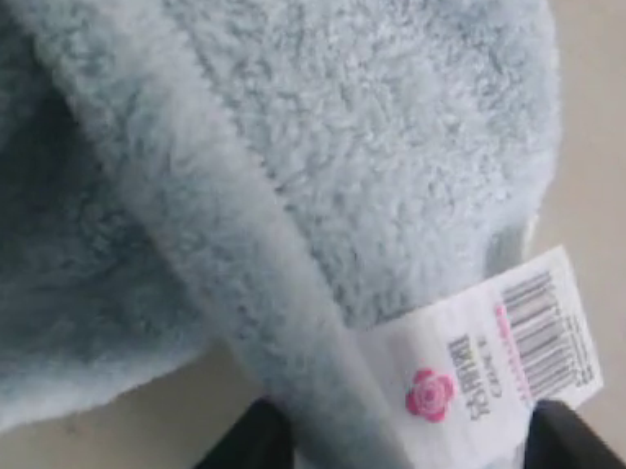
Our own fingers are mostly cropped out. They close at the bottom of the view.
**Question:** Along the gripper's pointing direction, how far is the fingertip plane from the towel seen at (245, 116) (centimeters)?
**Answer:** 1.9 centimeters

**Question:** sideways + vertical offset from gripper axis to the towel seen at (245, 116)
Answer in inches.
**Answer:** left: 1.0 inches, up: 1.9 inches

